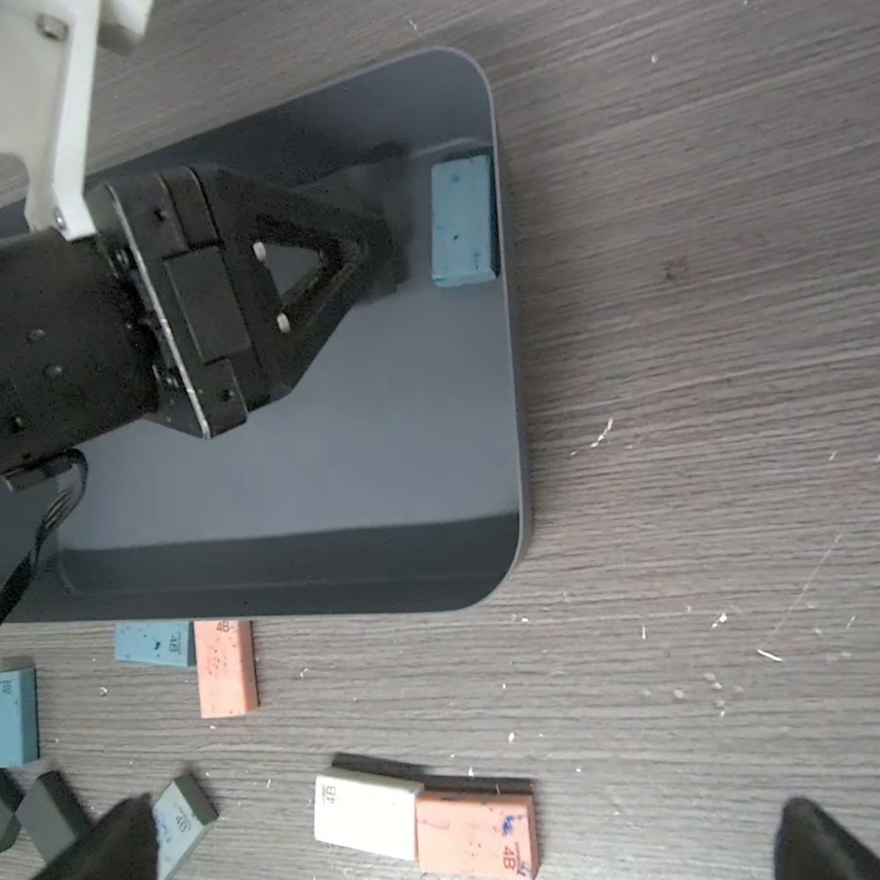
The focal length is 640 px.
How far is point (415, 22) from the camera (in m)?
0.282
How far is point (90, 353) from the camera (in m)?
0.171
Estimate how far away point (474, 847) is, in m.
0.233
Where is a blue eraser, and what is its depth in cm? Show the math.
Location: (463, 223)
Endpoints: (461, 158), (464, 284)
Apparent size = √((464 − 461)² + (284 − 158)²) = 126 px
Actual size ≈ 4.8 cm
Depth = focal length × actual size ÷ apparent size = 640 × 4.8 ÷ 126 = 24.4 cm
